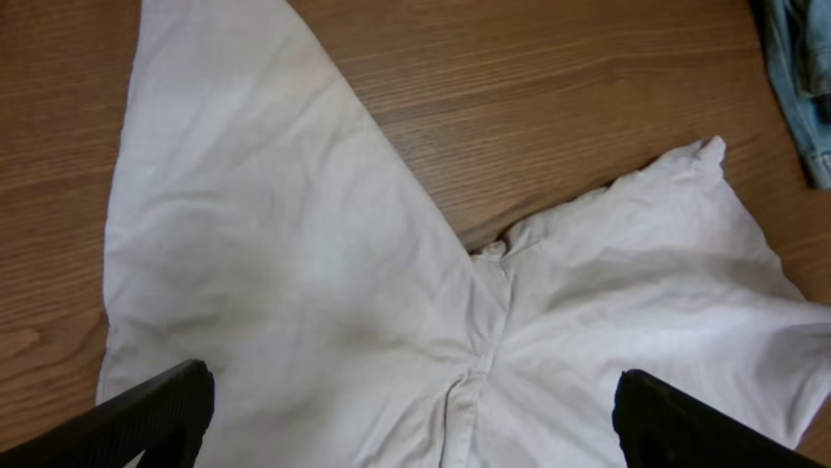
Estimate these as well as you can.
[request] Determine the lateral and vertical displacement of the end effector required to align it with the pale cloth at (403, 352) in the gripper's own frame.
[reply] It's 0.010 meters to the left and 0.150 meters down in the gripper's frame.
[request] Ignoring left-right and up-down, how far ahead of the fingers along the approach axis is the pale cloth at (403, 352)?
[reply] 0.179 meters.
